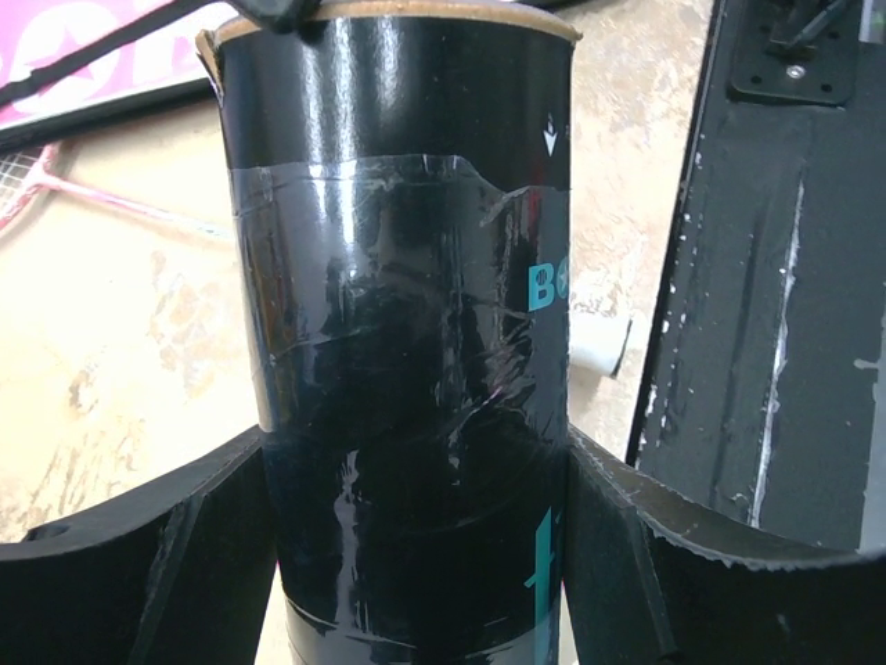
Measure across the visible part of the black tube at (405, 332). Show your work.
Actual size ≈ 5.8 cm
Endpoints: (248, 332), (568, 332)
Size in pixels = 568 - 248 = 320 px
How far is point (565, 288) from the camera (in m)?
0.100
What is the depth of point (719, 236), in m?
0.321
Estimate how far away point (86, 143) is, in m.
0.412
